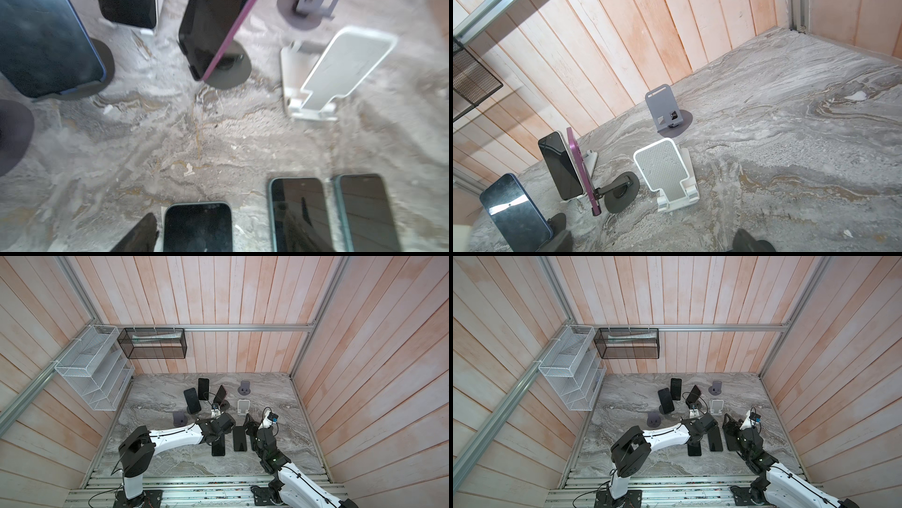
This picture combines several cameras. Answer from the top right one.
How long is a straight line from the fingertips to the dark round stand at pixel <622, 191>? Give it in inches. 11.3in.
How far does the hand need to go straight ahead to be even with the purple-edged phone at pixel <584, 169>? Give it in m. About 0.179m along the axis.
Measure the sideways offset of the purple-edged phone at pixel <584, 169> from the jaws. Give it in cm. From here, 10.5cm to the left.
